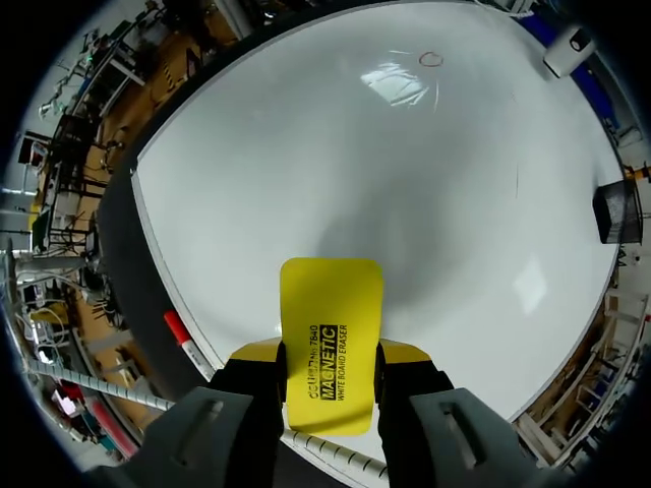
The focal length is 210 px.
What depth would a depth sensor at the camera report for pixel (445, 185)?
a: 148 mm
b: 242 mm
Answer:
a
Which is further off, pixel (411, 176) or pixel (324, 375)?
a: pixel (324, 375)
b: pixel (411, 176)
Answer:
b
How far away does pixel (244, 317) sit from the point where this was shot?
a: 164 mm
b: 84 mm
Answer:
a
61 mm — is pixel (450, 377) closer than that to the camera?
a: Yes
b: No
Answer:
b
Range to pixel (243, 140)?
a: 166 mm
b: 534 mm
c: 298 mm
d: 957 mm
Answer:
a
